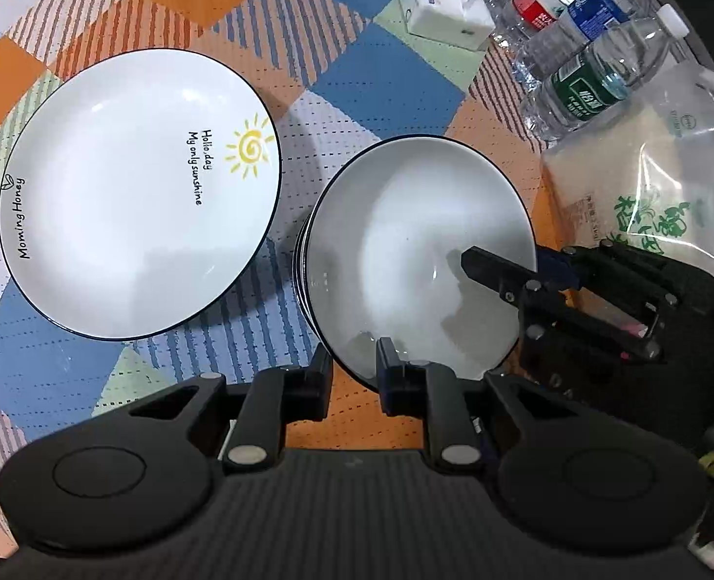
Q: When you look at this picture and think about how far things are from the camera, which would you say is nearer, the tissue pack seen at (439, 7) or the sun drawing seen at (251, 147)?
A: sun drawing
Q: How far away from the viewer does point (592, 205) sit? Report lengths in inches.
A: 11.1
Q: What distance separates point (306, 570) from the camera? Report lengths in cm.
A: 3.7
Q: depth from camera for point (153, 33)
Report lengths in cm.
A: 23.7
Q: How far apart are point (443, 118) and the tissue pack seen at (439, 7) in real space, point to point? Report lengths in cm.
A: 12.5
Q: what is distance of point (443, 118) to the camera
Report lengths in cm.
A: 31.9
